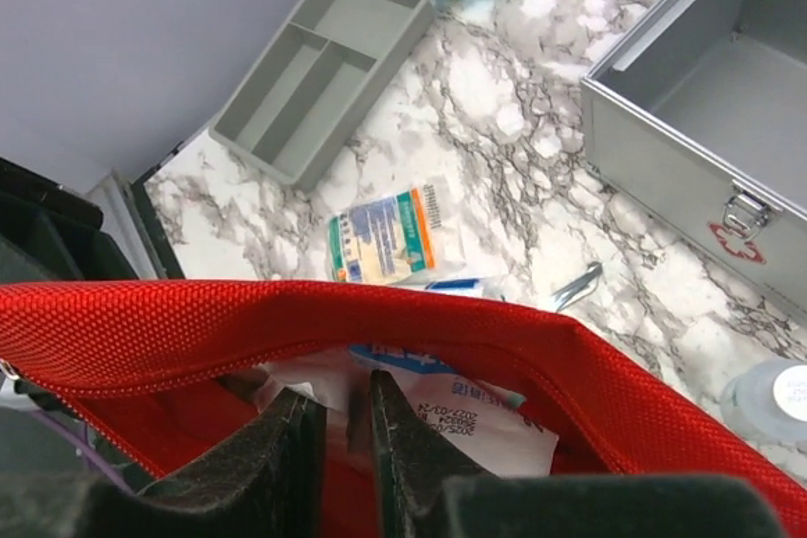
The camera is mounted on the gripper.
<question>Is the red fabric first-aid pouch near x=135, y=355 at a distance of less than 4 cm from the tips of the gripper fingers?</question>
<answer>nope</answer>
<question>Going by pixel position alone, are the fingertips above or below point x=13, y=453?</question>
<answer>above</answer>
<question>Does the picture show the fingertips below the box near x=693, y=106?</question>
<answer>yep</answer>
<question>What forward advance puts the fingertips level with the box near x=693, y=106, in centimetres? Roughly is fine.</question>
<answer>approx. 31 cm</answer>
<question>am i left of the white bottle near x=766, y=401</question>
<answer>yep</answer>
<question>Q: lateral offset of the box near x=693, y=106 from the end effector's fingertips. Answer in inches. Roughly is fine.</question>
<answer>right by 10 in</answer>
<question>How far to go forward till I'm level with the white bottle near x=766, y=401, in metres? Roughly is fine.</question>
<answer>approx. 0.07 m</answer>
